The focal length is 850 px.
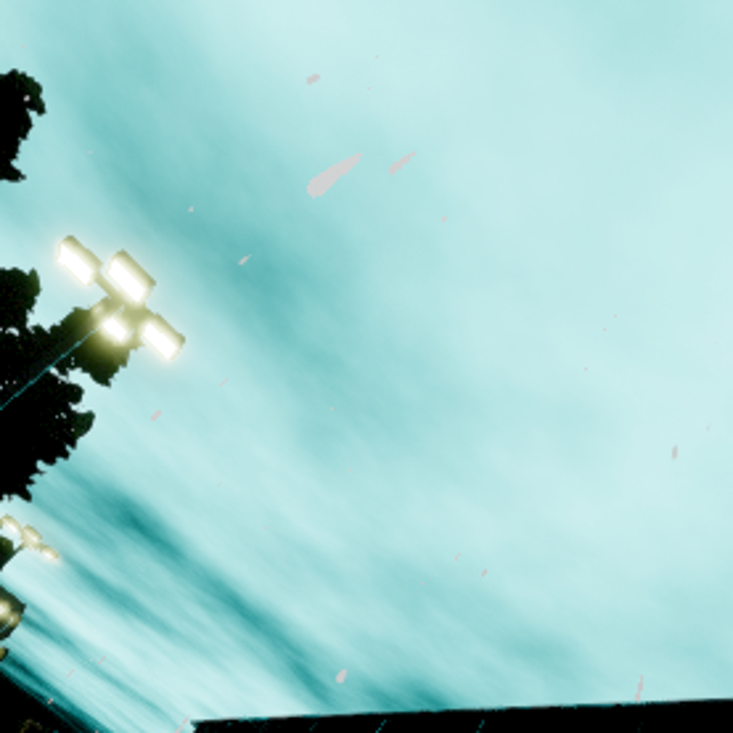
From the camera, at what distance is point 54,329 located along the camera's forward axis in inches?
1347

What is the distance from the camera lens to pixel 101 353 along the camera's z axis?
1377 inches

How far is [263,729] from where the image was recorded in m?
6.65

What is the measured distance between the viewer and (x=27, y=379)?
48.6ft
